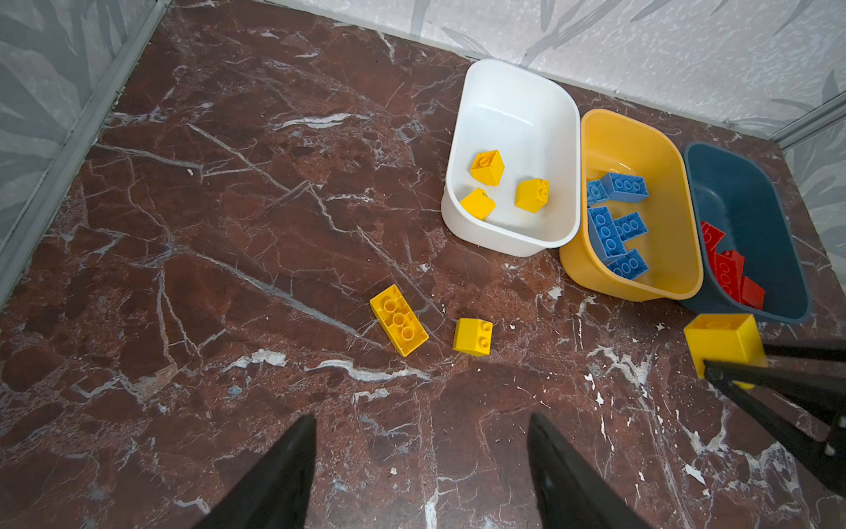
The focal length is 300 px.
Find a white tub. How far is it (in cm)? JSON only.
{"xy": [518, 113], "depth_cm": 45.2}
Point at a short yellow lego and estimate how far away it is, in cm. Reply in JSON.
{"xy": [724, 338], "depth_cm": 21.6}
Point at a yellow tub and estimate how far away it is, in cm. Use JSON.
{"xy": [624, 147], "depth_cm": 45.6}
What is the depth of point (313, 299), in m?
0.315
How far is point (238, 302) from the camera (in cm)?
29.8
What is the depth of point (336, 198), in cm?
35.8
